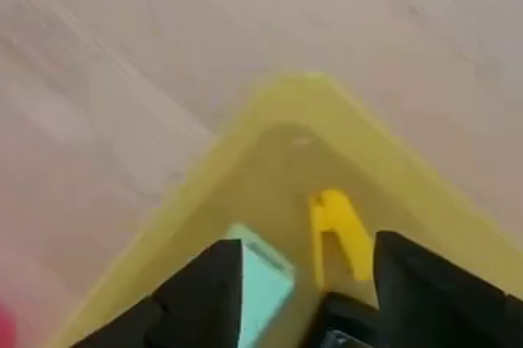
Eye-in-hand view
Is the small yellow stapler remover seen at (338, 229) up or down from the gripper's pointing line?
Down

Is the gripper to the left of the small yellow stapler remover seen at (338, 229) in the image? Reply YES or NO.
YES

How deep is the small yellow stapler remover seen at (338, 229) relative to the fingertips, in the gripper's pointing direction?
Around 3.3 inches

